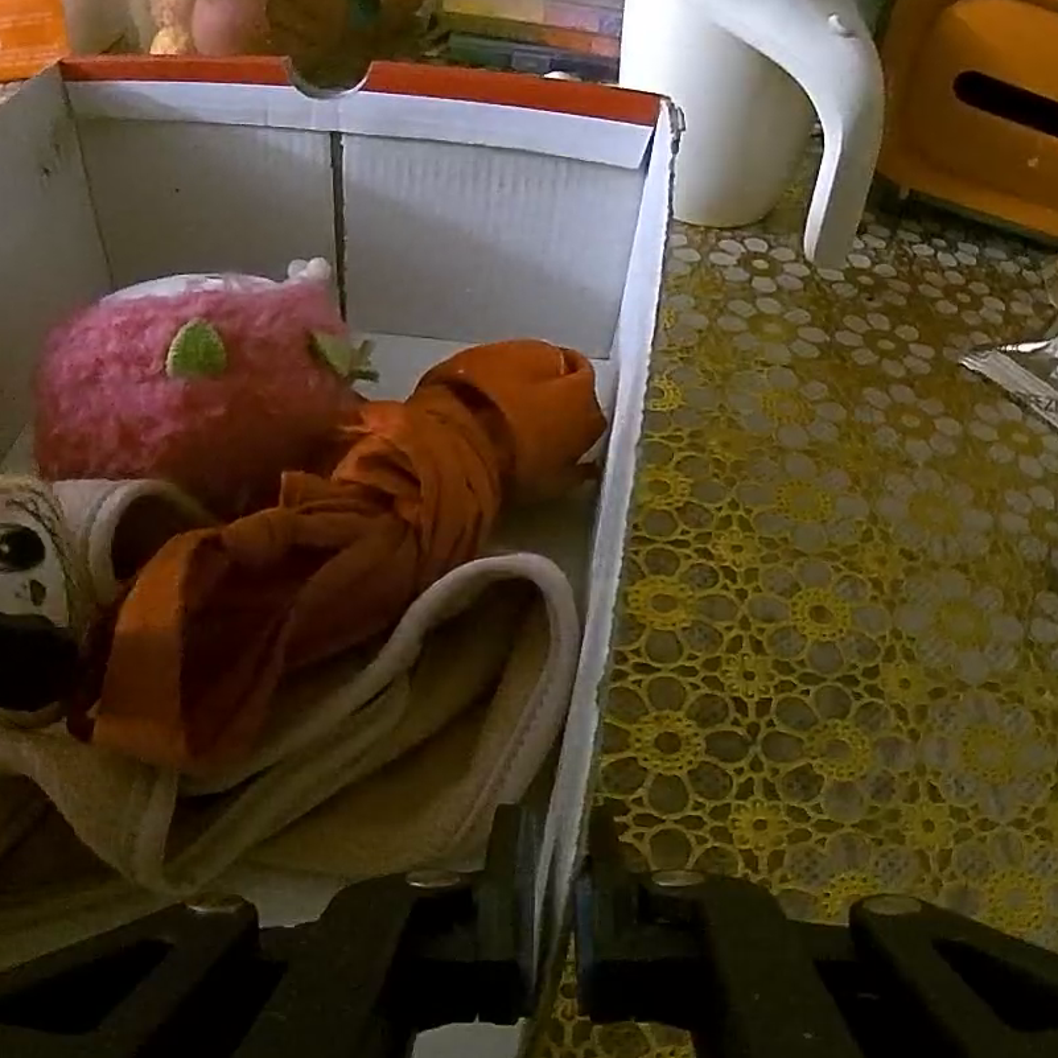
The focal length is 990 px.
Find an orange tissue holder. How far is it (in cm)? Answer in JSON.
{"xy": [1049, 98], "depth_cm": 36.3}
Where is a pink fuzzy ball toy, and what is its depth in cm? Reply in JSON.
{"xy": [177, 375], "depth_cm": 21.5}
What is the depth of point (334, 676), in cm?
21.6
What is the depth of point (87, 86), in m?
0.268
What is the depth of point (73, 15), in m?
0.449
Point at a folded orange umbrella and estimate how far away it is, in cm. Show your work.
Location: (361, 532)
Opposite edges: (280, 479), (400, 619)
Apparent size = sqrt((400 - 280)^2 + (619 - 479)^2) = 184 px
Physical size ≈ 4.2 cm
Depth = focal length * physical size / apparent size = 990 * 4.2 / 184 = 22.6 cm
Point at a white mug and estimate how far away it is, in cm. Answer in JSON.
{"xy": [732, 70], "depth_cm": 34.2}
